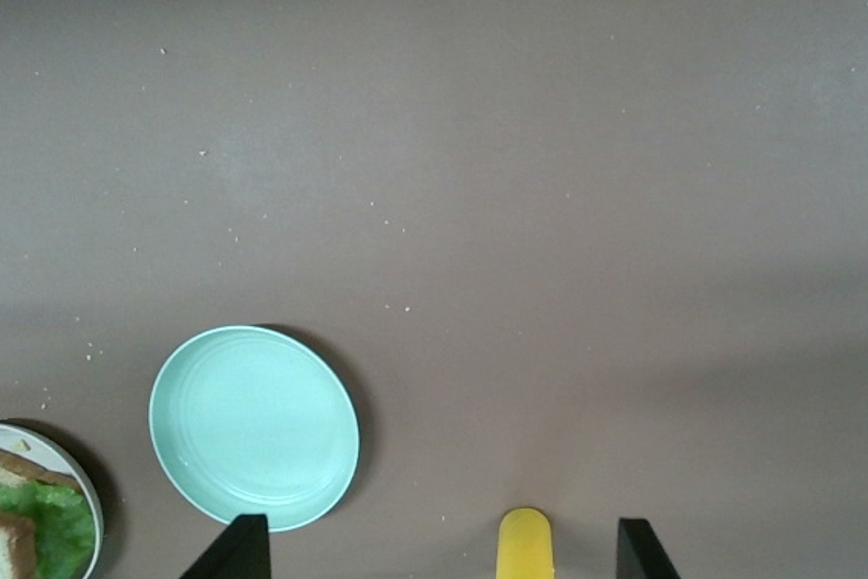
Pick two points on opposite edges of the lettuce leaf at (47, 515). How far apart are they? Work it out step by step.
True span ≈ 10.1 cm
Edges: (28, 483), (80, 569)
Apparent span = √((80 − 28)² + (569 − 483)²) = 100 px
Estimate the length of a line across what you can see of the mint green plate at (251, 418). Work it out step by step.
True span ≈ 19.8 cm
Edges: (151, 407), (358, 446)
Apparent span = √((358 − 151)² + (446 − 407)²) = 211 px
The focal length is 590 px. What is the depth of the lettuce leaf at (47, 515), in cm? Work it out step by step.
Distance = focal length × true span ÷ apparent span = 590 × 10.1 ÷ 100 = 59.6 cm
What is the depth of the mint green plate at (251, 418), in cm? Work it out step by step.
Distance = focal length × true span ÷ apparent span = 590 × 19.8 ÷ 211 = 55.4 cm
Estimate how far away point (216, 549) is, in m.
0.129
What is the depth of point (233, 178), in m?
0.516
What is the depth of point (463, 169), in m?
0.494
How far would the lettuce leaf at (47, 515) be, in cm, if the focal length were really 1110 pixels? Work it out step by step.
Distance = focal length × true span ÷ apparent span = 1110 × 10.1 ÷ 100 = 112.1 cm
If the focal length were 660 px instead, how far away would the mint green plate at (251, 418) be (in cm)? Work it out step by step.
Distance = focal length × true span ÷ apparent span = 660 × 19.8 ÷ 211 = 61.9 cm
